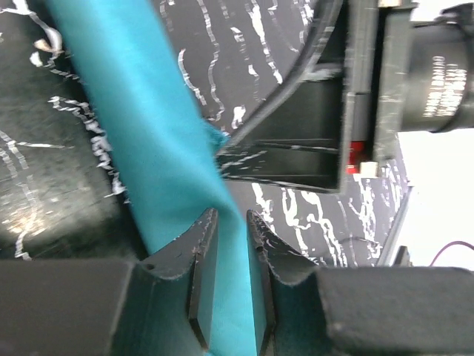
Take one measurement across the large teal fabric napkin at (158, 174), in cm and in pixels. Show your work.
True size ≈ 5.2 cm
Edges: (127, 187), (214, 152)
Size in the image = √((214 - 127)² + (187 - 152)²) = 94 px
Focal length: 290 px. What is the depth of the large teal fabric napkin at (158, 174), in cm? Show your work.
Distance from the camera = focal length · true size / size in the image = 290 · 5.2 / 94 = 16.0 cm
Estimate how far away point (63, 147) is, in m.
0.140
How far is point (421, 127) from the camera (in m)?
0.155
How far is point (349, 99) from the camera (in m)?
0.133
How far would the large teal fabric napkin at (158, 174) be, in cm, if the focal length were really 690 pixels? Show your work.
Distance from the camera = focal length · true size / size in the image = 690 · 5.2 / 94 = 38.2 cm
